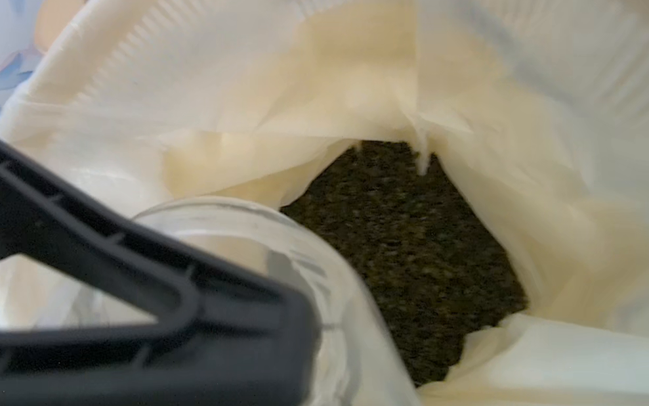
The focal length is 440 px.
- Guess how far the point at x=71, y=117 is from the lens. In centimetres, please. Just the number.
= 19.4
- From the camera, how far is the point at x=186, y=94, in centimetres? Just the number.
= 23.8
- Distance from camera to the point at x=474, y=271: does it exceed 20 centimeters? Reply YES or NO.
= YES.
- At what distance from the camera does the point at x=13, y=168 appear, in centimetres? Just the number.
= 8.0
